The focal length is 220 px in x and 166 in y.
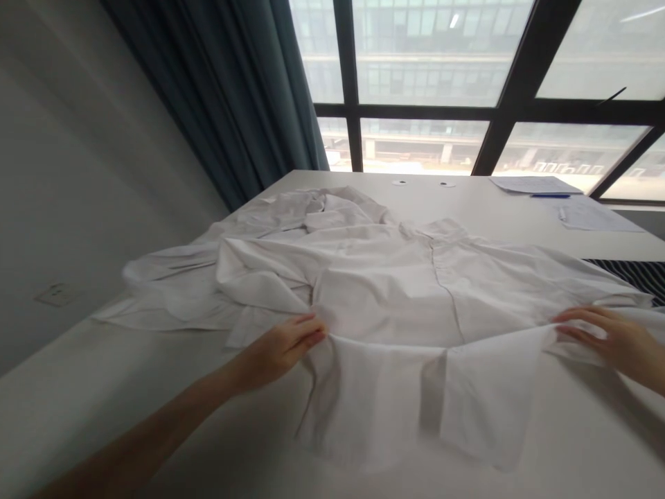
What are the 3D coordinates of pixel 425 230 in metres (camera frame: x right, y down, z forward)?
(0.247, -0.066, 0.532)

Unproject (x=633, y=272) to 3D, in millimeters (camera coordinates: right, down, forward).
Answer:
(605, 62, 303)

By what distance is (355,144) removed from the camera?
50.64 inches

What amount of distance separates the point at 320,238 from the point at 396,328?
0.275 metres

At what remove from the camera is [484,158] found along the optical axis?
43.44 inches

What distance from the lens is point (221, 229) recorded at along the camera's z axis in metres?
0.649

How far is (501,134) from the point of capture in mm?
983

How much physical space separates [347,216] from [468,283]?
0.355m

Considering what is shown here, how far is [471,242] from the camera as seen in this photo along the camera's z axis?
468 mm

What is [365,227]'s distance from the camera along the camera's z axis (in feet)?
1.626

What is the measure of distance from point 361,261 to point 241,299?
8.41 inches

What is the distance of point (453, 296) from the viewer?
30.5cm

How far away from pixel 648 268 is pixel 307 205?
82.2 cm

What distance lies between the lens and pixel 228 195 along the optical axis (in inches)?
60.61

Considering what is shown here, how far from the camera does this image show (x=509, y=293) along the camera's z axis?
13.29 inches

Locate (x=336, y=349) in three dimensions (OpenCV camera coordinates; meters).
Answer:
(0.007, 0.160, 0.269)

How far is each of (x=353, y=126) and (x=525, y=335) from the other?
143.6cm

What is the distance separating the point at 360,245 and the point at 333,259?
0.289ft
